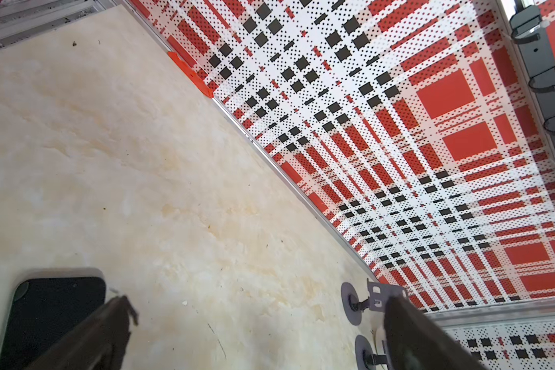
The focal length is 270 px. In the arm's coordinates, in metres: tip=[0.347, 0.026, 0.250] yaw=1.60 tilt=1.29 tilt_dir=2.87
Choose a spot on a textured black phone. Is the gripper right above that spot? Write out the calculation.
Textured black phone: at (53, 303)
Where the gripper would land: (42, 368)
Gap right in the picture ≈ -0.013 m, after correcting for the viewing angle (in raw pixels, the point is right of the landing spot)
Gap up in the picture ≈ 0.041 m
Picture right, in the arm's axes = (cos(yaw), sin(yaw)) = (cos(1.60), sin(1.60)) = (-0.029, 1.000)
Picture up, in the arm's axes = (-sin(yaw), cos(yaw)) = (-1.000, -0.029)
Move = gap right × picture right + gap up × picture up = -0.013 × (-0.029, 1.000) + 0.041 × (-1.000, -0.029) = (-0.041, -0.014) m
Target = tip + move = (0.347, 0.026) + (-0.041, -0.014) = (0.306, 0.012) m
Distance to move = √((-0.041)² + (-0.014)²) = 0.043 m
Lined up (within 0.02 m)? 0.043 ≥ 0.02, so no
